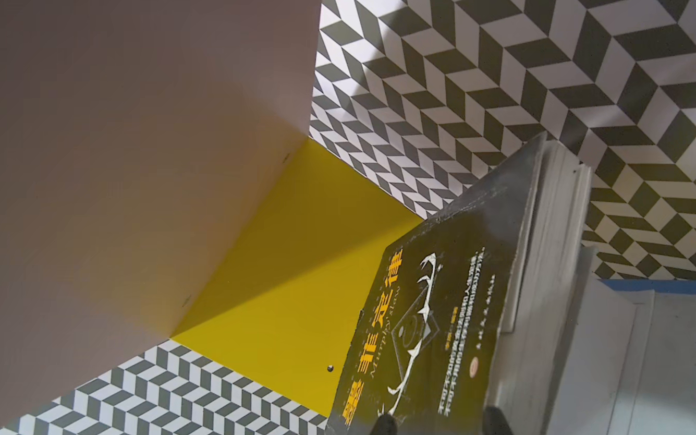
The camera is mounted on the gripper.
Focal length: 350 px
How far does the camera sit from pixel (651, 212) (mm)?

Approx. 242 mm.

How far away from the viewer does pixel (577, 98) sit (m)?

Approx. 0.208 m.

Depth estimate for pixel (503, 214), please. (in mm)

Approx. 135 mm.

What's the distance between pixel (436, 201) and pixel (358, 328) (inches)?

Approx. 7.7 in.

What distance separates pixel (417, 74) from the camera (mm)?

Approx. 278 mm.

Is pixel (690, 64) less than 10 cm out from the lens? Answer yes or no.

No.

